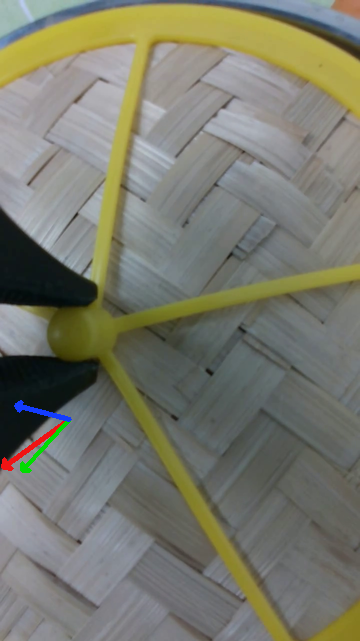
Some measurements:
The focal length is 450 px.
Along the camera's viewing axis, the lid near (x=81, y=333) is 0.116 m out.
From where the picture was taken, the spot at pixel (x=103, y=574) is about 0.115 m away.
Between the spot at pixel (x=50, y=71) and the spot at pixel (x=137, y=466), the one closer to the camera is the spot at pixel (x=137, y=466).
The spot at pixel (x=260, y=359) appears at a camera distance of 0.123 m.
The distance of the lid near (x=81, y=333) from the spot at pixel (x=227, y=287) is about 0.042 m.
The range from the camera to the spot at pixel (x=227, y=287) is 0.127 m.
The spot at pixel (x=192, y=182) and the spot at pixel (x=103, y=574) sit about 0.108 m from each other.
